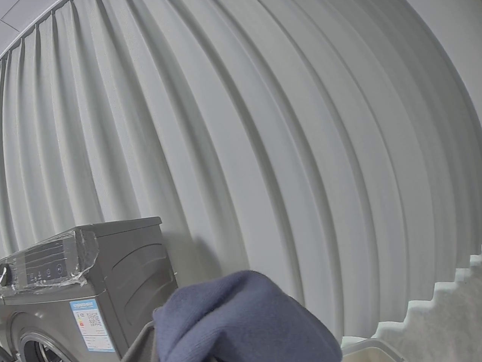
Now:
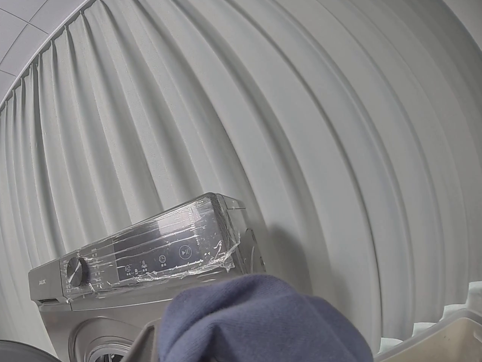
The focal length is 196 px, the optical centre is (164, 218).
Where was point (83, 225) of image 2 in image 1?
[33, 225]
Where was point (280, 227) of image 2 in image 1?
[202, 240]
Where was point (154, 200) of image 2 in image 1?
[95, 207]
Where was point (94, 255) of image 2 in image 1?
[15, 263]
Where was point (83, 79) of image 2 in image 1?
[43, 82]
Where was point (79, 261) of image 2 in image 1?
[5, 266]
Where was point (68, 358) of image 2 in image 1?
[7, 344]
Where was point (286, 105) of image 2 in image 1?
[219, 124]
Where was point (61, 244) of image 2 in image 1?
[14, 242]
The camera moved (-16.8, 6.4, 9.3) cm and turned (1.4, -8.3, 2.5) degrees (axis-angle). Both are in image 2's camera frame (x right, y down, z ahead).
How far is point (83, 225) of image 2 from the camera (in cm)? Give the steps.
Match in image 1: (33, 225)
Lens distortion: too large to triangulate
Estimated depth ≈ 108.2 cm
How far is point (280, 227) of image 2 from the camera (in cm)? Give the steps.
Match in image 1: (202, 240)
Lens distortion: too large to triangulate
Estimated depth ≈ 69.3 cm
